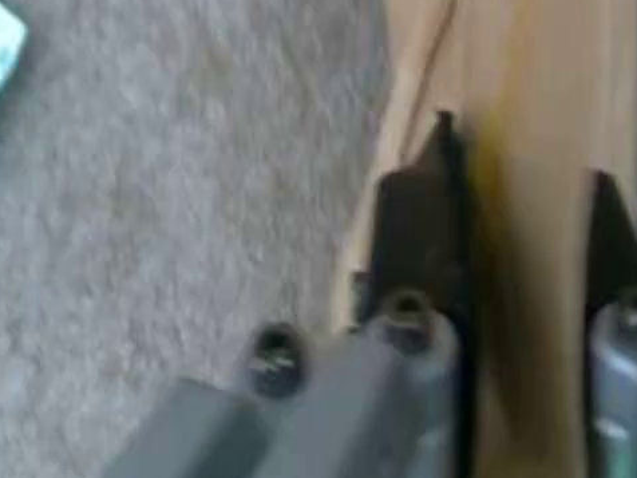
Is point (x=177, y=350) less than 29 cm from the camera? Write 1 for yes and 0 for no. 1
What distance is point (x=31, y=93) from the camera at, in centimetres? 24.8 cm
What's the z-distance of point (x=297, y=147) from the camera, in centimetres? 21.1 cm
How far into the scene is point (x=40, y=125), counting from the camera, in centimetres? 24.5 cm
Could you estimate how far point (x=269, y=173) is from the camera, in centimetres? 21.3 cm
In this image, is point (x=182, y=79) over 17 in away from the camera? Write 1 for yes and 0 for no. 0
